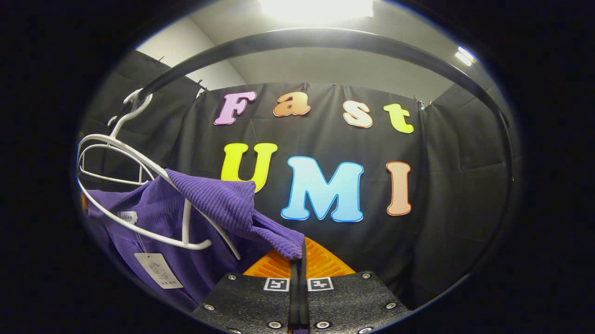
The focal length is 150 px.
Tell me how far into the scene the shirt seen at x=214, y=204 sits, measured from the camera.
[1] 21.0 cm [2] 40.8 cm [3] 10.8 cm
[3]
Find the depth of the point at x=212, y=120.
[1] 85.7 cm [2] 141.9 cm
[1]
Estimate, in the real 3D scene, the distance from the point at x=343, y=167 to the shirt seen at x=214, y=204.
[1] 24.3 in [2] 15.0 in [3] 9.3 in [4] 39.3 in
[1]
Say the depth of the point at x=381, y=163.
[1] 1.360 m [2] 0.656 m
[2]
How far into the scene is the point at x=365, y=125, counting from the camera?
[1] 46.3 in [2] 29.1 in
[2]
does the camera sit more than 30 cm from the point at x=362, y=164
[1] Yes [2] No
[1]
